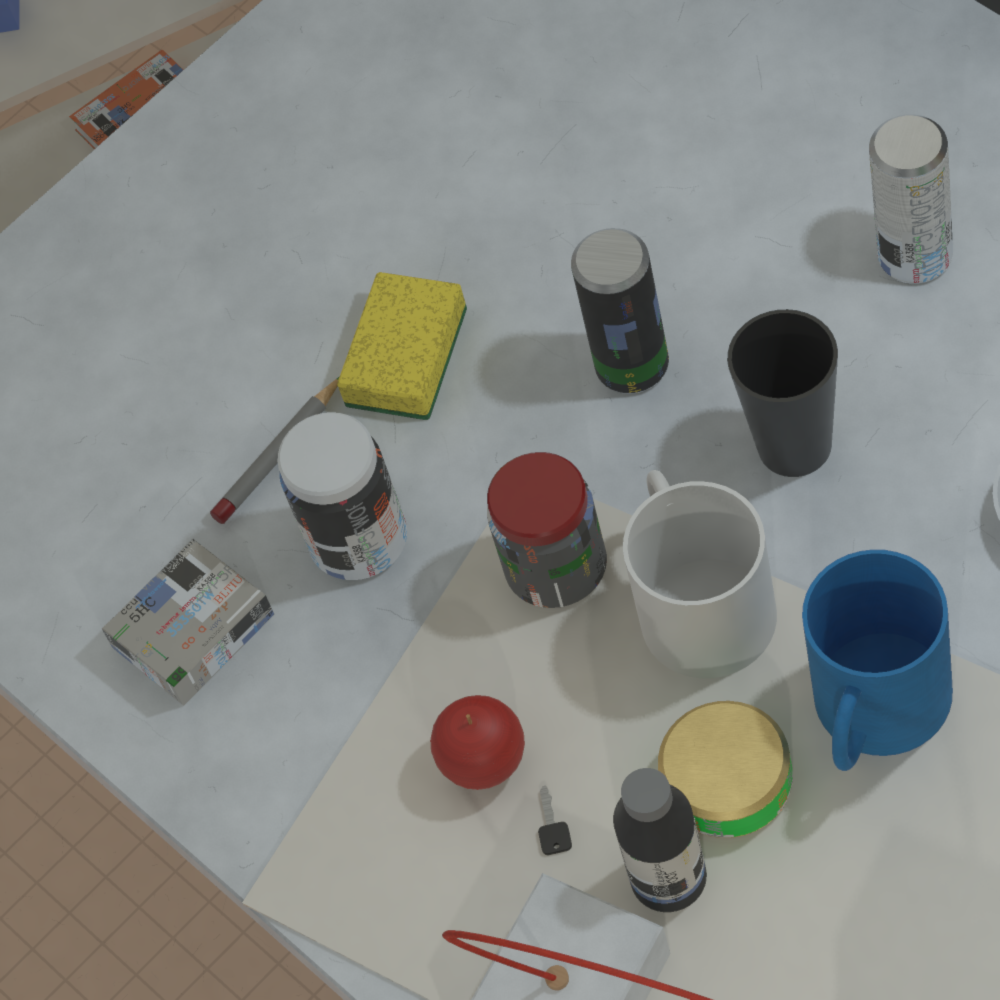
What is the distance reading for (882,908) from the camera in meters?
1.920

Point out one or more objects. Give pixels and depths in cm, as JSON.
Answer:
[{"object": "bottle", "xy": [659, 842], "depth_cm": 185.8}, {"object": "cup", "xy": [787, 370], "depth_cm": 207.4}]

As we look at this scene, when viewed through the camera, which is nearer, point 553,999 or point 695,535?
point 553,999

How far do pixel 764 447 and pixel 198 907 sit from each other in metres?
1.048

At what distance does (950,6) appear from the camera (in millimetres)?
2278

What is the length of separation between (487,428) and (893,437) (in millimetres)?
285

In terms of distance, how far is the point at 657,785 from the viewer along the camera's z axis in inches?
72.54

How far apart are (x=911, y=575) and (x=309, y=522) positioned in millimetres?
404

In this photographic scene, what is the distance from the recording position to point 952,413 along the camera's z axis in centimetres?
209.8

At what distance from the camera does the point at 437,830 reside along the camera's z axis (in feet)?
6.544

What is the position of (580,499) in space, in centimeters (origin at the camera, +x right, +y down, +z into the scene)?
(5.3, 0.0, 199.0)

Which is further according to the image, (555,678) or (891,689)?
(555,678)

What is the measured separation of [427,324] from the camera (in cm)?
216.7

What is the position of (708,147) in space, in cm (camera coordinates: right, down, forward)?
(15.4, -26.0, 224.6)

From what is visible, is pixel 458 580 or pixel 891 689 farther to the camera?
pixel 458 580

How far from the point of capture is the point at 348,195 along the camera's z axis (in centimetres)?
227.5

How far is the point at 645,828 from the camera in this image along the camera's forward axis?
6.076ft

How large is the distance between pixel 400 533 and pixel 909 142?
0.435 m
